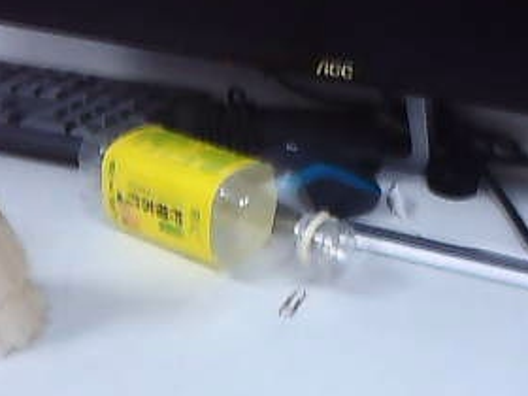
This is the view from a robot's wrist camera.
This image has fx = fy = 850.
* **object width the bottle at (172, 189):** 6.4 centimetres.
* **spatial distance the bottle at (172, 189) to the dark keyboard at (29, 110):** 20.8 centimetres.
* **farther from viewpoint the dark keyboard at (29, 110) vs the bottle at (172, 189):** The dark keyboard.
